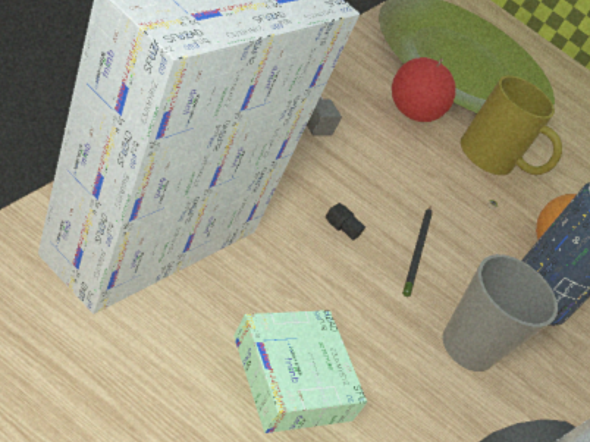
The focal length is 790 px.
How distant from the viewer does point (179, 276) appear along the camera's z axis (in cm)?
61.5

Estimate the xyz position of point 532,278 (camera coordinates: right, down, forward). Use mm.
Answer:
(199, 48, 650)

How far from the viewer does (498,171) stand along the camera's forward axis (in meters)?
0.88

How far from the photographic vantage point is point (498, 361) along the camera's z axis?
65.5 centimetres

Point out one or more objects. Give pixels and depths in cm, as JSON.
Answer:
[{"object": "plug", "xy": [345, 221], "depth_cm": 70.9}, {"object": "box", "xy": [185, 119], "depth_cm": 47.0}]

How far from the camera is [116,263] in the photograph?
53.4 cm

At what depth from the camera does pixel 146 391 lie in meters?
0.54

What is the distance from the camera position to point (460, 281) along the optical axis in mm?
732

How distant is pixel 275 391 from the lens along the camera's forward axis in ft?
1.76

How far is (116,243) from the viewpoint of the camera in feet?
1.69
